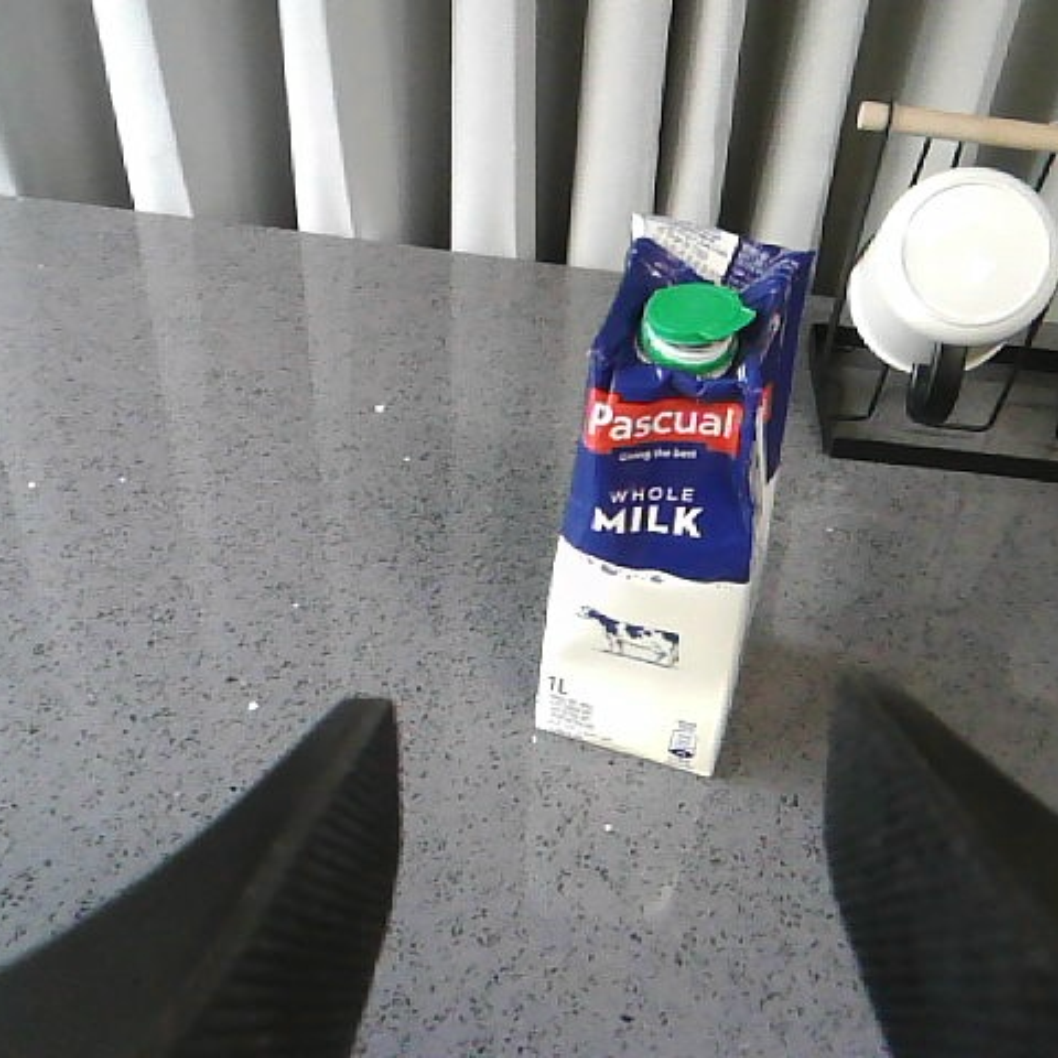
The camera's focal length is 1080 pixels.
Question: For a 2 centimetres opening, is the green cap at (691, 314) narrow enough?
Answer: no

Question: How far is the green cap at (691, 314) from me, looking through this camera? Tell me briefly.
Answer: Estimated at 33.6 centimetres.

